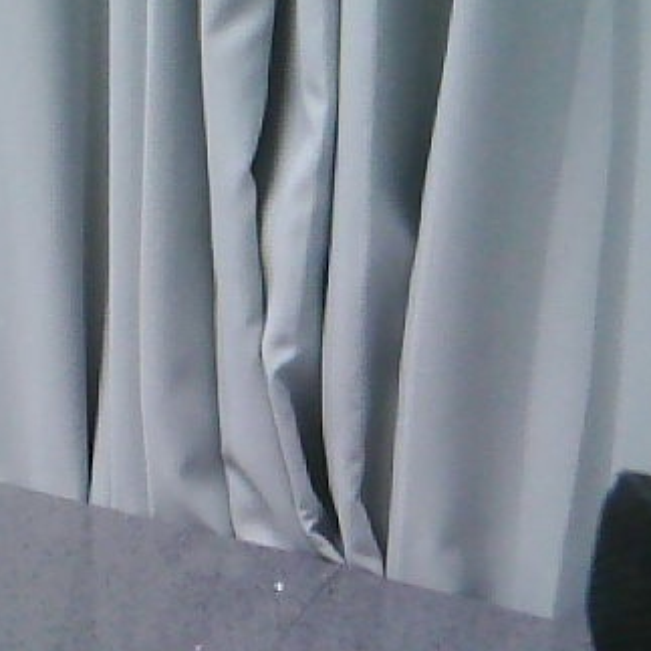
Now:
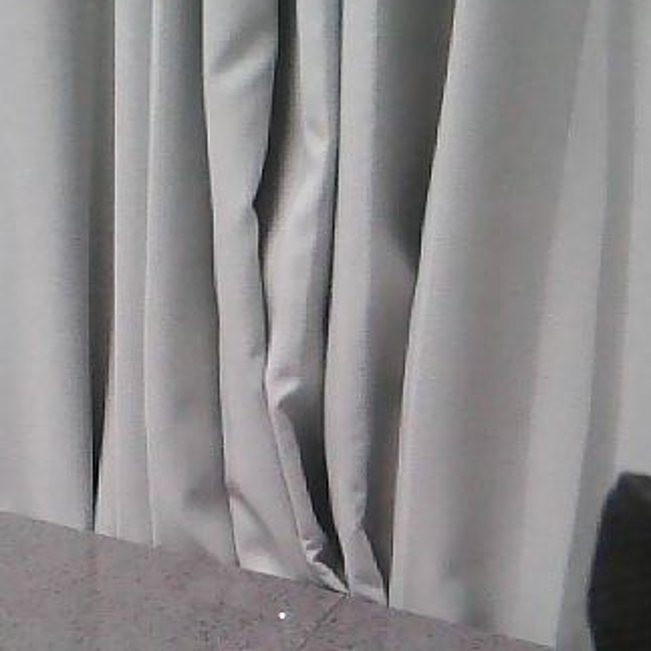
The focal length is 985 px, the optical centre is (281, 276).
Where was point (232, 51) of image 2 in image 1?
[230, 8]
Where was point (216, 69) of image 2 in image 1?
[214, 27]
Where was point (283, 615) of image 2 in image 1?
[280, 586]
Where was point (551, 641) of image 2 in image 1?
[549, 613]
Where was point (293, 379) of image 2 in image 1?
[290, 347]
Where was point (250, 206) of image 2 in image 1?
[248, 170]
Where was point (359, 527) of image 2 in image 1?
[356, 496]
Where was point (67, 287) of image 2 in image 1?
[61, 254]
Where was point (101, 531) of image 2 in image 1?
[97, 501]
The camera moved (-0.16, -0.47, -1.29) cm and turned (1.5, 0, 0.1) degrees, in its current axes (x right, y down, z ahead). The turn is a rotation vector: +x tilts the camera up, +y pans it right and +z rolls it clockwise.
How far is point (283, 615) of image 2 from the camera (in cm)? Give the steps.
Match in image 1: (280, 586)
Lens distortion: small
Without the rotation = (280, 586) rotated by (-1.5, 0, -0.1) degrees = (281, 615)
Disparity in x = 281 − 283 = -2 px, too small to triangulate
Depth by eye ≈ 62.0 cm
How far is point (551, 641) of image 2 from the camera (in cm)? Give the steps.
Match in image 1: (549, 613)
Lens distortion: small
Without the rotation = (549, 613) rotated by (-1.5, 0, -0.1) degrees = (552, 642)
Disparity in x = 552 − 551 = 1 px, too small to triangulate
Depth by eye ≈ 61.6 cm
